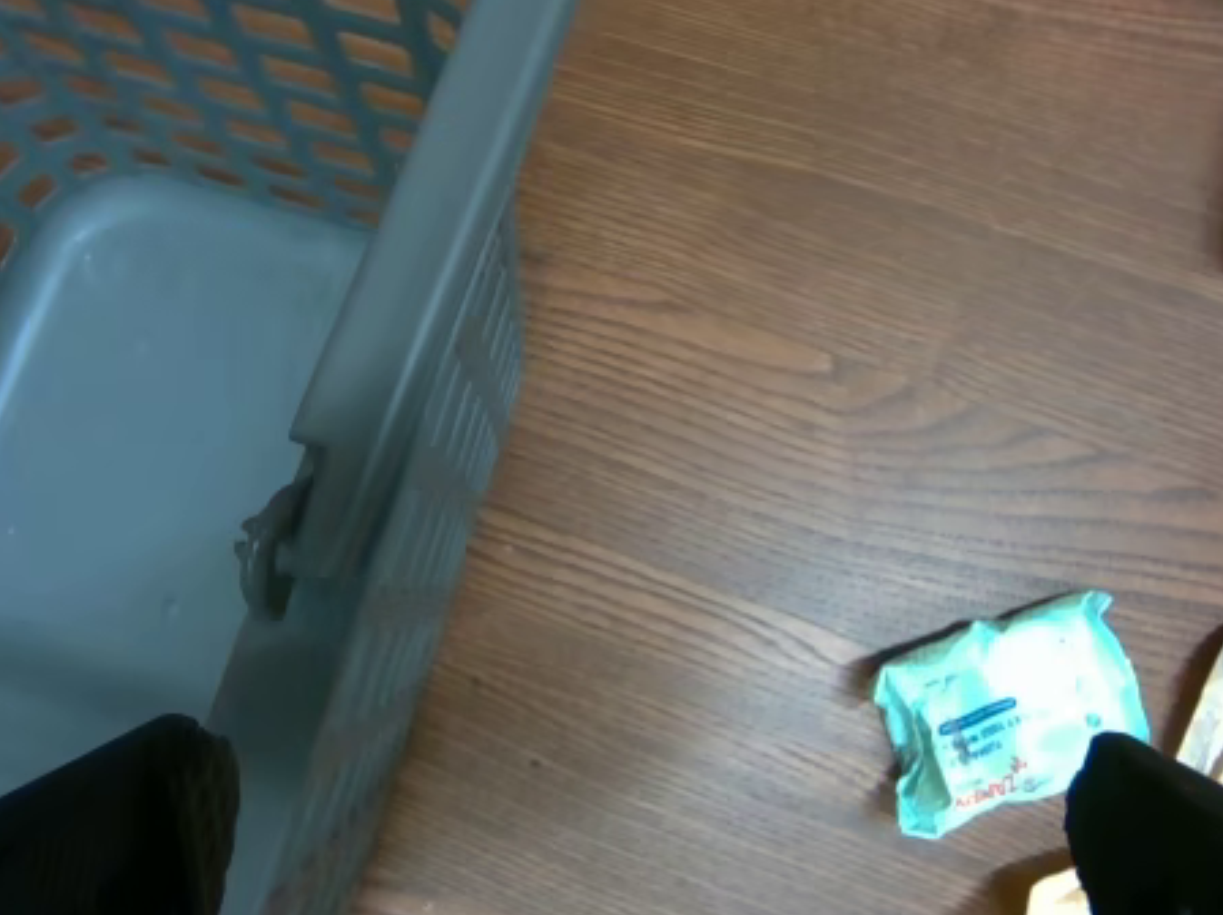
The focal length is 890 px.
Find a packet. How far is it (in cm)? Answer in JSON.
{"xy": [1001, 698], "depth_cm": 36.6}
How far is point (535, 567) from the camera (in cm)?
40.1
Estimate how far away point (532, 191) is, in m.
0.43
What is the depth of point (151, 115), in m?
0.35
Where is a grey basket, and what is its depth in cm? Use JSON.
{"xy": [123, 270], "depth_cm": 40.1}
